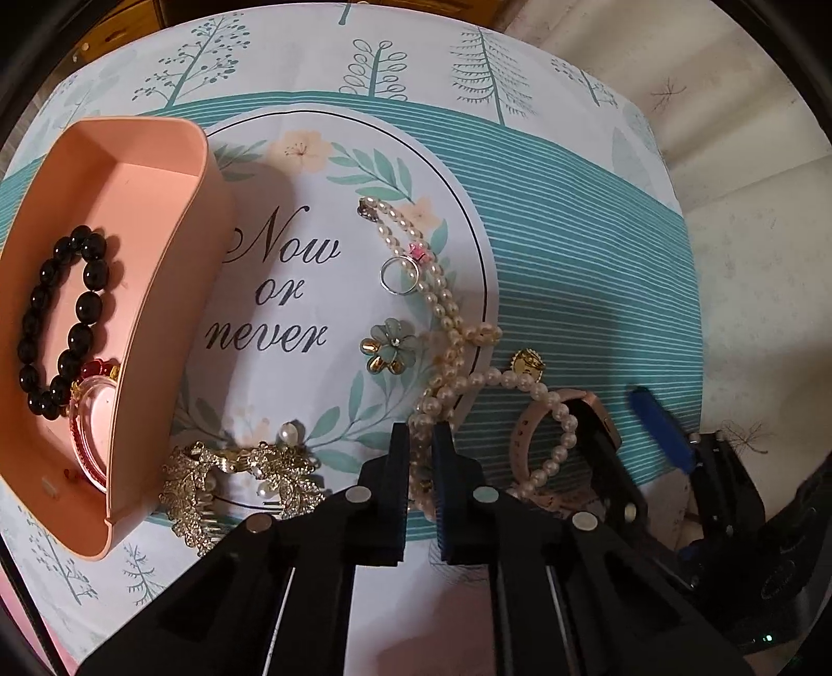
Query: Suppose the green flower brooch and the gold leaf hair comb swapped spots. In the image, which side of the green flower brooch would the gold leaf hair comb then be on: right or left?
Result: right
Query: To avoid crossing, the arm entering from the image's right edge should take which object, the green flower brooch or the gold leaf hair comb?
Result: the green flower brooch
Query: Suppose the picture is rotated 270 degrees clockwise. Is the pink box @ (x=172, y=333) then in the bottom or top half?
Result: bottom
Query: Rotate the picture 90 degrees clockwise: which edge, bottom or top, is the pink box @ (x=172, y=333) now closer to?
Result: top
